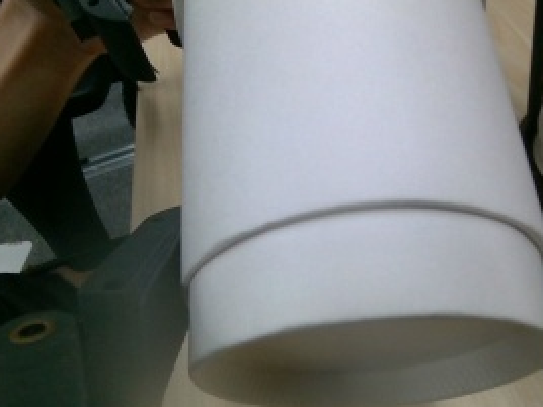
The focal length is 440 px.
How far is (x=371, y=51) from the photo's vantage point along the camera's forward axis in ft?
0.203

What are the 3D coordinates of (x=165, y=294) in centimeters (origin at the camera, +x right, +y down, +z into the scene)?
(-1.6, 1.4, 6.9)

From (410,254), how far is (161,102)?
302 mm

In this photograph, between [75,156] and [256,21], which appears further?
[75,156]

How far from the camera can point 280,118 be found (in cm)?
6.1

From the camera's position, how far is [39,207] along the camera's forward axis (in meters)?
0.461

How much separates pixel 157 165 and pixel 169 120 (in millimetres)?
43

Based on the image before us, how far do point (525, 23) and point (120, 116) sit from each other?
148.7cm

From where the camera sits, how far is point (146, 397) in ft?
0.216

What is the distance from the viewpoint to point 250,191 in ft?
0.191

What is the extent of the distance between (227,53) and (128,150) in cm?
143.4

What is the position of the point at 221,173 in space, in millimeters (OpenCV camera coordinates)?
(-7, -4, 63)

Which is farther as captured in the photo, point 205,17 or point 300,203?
point 205,17

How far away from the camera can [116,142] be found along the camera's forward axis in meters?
1.486

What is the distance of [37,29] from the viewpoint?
0.231 m

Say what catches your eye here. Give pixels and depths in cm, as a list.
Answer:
- white paper cup (355,167): 5.5 cm

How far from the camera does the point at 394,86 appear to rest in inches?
2.35

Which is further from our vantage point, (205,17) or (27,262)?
(27,262)
